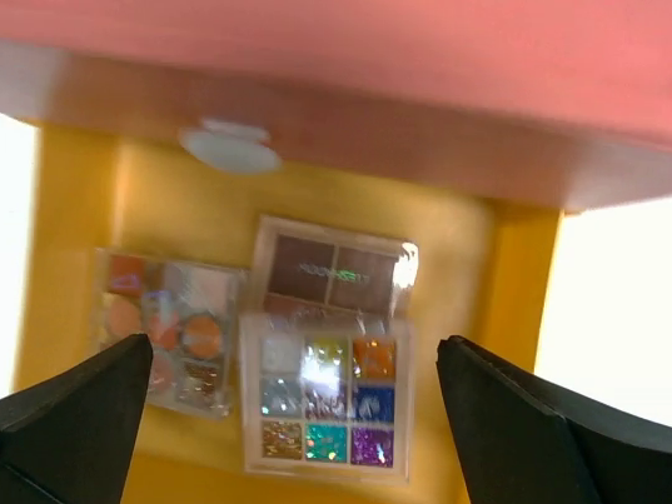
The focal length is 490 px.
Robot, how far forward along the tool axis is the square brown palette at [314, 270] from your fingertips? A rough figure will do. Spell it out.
six centimetres
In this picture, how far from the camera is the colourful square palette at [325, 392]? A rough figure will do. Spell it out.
twenty-one centimetres
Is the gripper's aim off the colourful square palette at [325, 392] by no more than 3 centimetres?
nope
